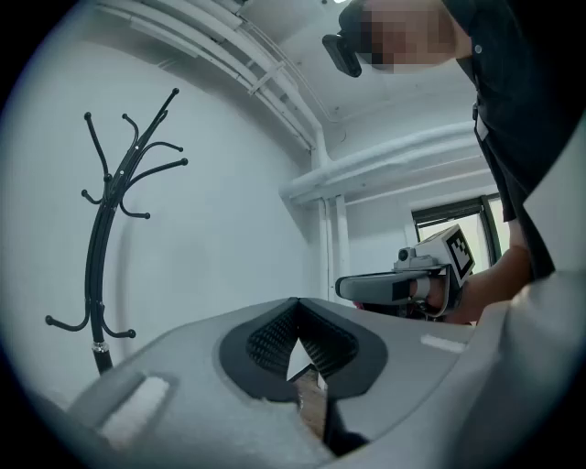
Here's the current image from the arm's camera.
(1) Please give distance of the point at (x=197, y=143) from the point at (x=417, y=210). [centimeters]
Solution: It's about 206.2 cm.
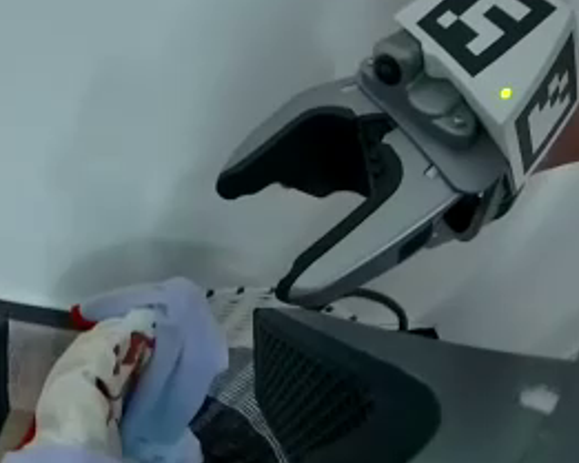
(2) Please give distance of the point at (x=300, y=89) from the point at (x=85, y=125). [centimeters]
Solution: It's about 23.4 cm.
